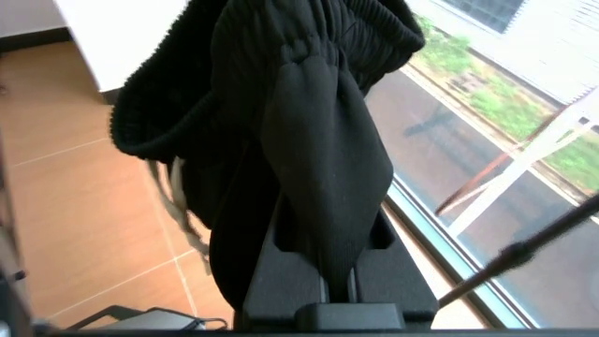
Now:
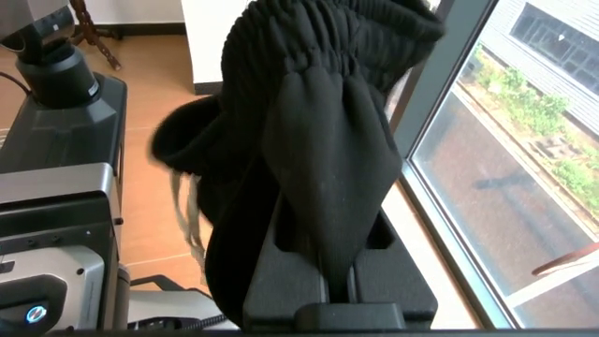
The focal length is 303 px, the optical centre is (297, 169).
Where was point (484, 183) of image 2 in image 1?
[411, 129]
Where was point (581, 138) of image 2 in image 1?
[486, 69]
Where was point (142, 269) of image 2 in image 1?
[94, 304]
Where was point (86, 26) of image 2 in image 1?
out of view
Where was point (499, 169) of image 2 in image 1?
[425, 113]
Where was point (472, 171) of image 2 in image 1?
[402, 120]
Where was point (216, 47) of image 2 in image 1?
[117, 45]
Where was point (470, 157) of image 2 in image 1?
[398, 107]
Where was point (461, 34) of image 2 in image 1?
out of view
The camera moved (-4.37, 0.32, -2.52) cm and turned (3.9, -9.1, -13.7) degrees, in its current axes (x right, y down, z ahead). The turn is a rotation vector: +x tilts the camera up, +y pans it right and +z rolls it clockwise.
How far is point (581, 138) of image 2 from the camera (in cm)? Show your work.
Same point in image 1: (486, 69)
Lens distortion: small
Without the rotation = (486, 69) rotated by (-3.9, 9.1, 13.7) degrees = (576, 139)
Shift in x = 576 − 581 = -5 px, too small to triangulate
Depth by eye ≈ 81.0 cm
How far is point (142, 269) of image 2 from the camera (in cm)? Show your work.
Same point in image 1: (94, 304)
Lens distortion: small
Without the rotation = (94, 304) rotated by (-3.9, 9.1, 13.7) degrees = (127, 272)
Shift in x = 127 − 142 = -15 px
Pixels from centre = 127 − 297 = -170 px
Depth = (focal length × move right − pixels from centre × move ahead) ÷ shift = (303 × (-4.37) − (-170) × (-2.52)) ÷ (-15) = (-1324.11 − 428.4) ÷ (-15) = -1752.51 ÷ (-15) = 116.8 cm
